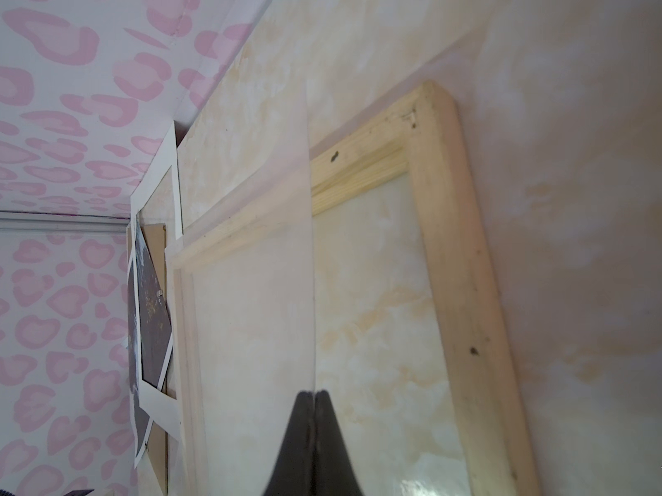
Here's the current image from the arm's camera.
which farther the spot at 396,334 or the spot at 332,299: the spot at 332,299
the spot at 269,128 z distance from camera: 20.8 cm
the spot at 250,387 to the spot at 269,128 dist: 20.0 cm
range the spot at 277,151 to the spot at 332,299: 10.8 cm
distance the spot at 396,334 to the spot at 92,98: 41.3 cm
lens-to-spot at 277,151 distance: 19.9 cm
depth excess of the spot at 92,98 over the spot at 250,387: 7.6 cm
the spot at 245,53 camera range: 23.2 cm
